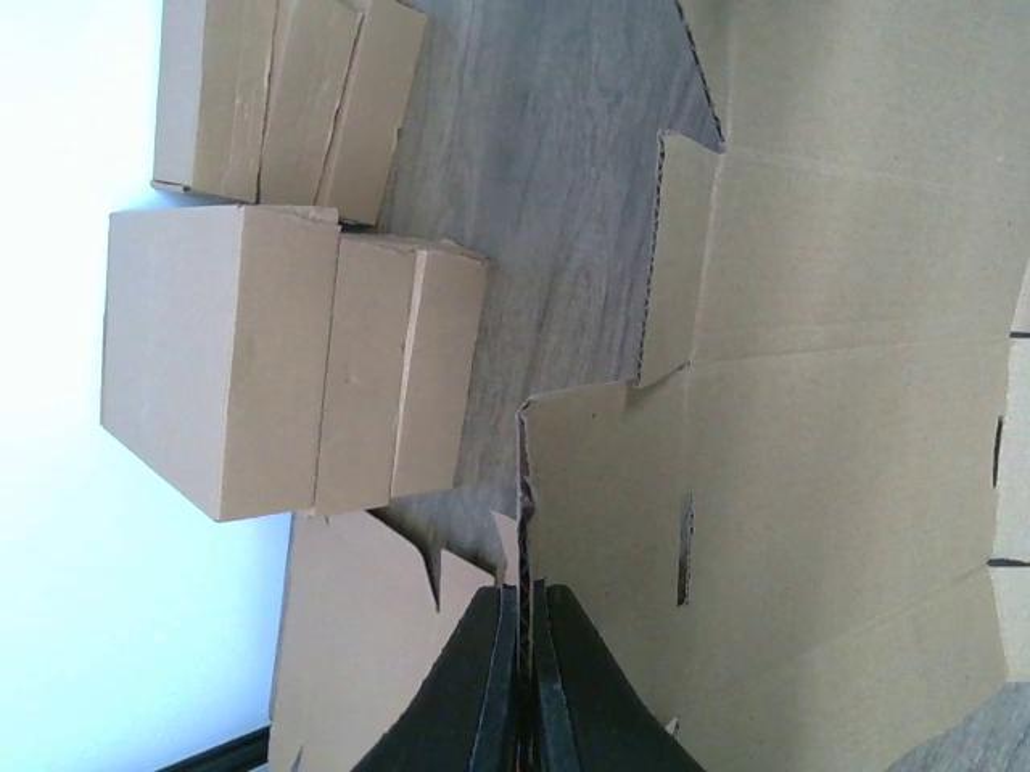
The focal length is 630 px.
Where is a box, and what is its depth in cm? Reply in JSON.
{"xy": [219, 290], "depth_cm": 36.0}
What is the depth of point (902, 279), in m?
0.20
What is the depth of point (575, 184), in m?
0.42
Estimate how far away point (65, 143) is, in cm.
49.4
